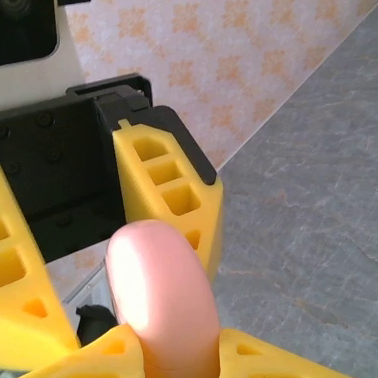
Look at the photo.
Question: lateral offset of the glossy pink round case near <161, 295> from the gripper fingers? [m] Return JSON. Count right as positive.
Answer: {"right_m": -0.005}

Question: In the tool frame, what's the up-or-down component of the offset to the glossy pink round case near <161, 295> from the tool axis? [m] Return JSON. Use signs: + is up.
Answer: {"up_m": 0.018}

